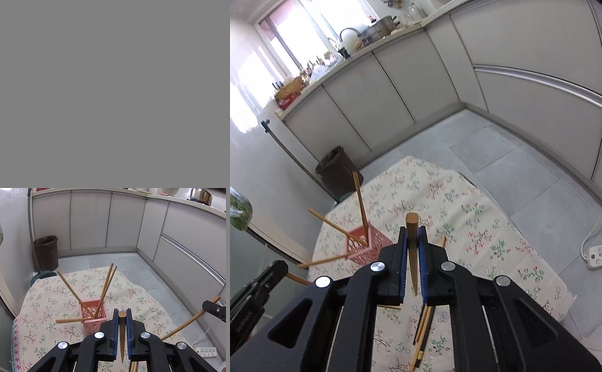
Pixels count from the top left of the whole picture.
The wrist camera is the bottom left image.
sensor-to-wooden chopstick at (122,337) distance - 0.124m
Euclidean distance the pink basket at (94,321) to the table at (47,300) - 0.279m
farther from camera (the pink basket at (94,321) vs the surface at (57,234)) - The surface at (57,234)
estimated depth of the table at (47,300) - 0.445m
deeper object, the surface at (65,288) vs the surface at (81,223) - The surface at (81,223)
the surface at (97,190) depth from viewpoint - 0.897m
